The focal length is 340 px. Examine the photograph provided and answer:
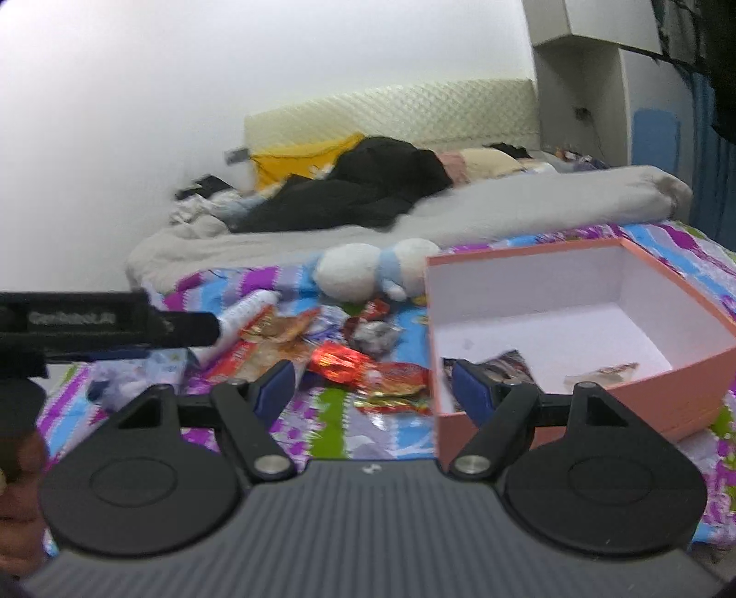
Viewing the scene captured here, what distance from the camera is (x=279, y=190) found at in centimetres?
107.5

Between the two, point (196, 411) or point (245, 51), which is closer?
point (196, 411)

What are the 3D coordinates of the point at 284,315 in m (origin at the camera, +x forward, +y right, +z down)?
(0.635, -0.170, 0.058)

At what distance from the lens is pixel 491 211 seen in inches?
31.40

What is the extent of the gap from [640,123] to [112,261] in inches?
108.80

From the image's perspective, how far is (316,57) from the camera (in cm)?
172.6

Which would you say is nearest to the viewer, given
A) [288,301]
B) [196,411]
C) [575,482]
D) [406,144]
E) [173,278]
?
[575,482]

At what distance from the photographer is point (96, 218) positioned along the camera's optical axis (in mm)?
1112

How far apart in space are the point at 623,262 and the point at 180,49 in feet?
8.58

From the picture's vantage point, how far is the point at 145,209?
58.56 inches

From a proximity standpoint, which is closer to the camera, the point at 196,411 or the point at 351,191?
the point at 196,411

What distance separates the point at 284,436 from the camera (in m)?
0.37

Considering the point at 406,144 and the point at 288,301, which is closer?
the point at 288,301

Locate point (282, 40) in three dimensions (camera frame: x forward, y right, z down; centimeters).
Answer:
(167.3, -56.4, -151.5)

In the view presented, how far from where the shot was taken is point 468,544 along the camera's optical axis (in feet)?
0.12

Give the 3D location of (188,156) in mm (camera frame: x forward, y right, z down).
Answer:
(1952, -1251, -865)

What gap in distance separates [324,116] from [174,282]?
145.6cm

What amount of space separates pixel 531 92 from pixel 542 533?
7.524 feet

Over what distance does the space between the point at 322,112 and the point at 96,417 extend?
1886 millimetres

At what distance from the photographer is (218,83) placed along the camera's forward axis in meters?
1.77

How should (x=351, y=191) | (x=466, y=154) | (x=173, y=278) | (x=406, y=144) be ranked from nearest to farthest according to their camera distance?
(x=173, y=278) < (x=351, y=191) < (x=406, y=144) < (x=466, y=154)

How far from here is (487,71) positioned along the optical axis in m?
1.73

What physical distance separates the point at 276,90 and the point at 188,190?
81.6 centimetres
